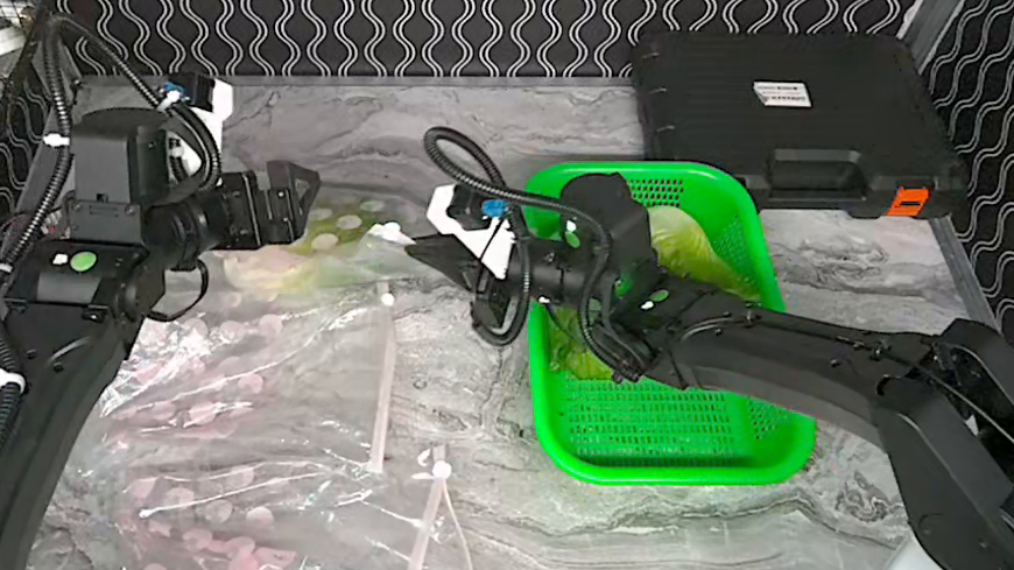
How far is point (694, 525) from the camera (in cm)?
85.9
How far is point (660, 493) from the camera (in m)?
0.874
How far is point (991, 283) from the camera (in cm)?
105.3
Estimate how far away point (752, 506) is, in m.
0.863
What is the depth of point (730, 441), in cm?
90.3
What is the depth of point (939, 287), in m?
1.022
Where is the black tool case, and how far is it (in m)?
(847, 125), 1.090 m
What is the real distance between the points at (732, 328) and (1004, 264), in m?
0.625
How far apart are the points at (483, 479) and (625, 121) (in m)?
0.536
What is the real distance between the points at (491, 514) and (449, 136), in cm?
41.6
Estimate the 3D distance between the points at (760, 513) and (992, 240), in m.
0.472
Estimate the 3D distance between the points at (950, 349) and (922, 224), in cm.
66.4
